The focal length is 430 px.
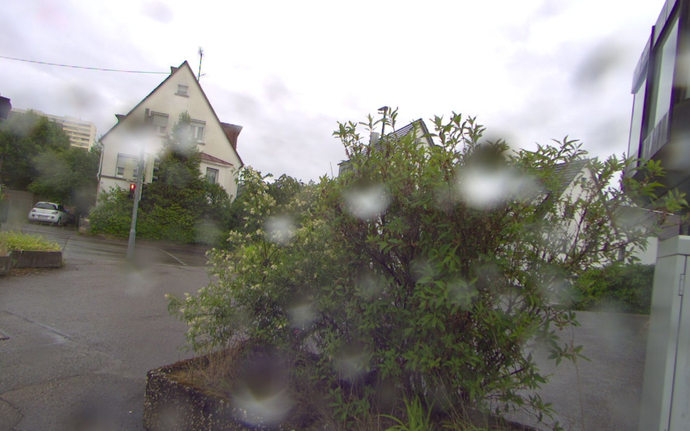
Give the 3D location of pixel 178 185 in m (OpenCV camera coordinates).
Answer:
(-9.45, -1.63, 24.20)

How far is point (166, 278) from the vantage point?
924cm

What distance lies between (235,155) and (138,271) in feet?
63.1

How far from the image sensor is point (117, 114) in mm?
29043

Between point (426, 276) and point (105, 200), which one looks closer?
point (426, 276)

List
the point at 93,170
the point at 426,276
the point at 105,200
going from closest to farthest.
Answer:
the point at 426,276
the point at 105,200
the point at 93,170

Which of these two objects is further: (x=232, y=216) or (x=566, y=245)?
(x=232, y=216)

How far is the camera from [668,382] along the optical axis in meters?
5.40

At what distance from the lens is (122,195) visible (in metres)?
23.5

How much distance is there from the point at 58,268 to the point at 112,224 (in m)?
16.0

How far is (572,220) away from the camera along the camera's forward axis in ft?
8.47

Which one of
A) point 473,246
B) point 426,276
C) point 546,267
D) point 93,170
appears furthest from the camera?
point 93,170

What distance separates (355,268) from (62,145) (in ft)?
140

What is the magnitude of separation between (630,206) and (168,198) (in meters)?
24.9

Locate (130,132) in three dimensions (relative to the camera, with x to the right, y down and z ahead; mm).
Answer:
(-13109, -4863, 25981)

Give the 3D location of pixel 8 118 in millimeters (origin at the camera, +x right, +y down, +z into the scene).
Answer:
(-4419, -1231, 5501)

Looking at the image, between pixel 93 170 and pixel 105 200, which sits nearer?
pixel 105 200

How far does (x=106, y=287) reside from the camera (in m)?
7.21

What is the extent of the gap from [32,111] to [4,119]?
129ft

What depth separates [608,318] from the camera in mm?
2258

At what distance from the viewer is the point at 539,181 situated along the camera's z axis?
231 cm

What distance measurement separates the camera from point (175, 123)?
26.7 metres

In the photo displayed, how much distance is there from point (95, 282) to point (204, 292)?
1913 mm
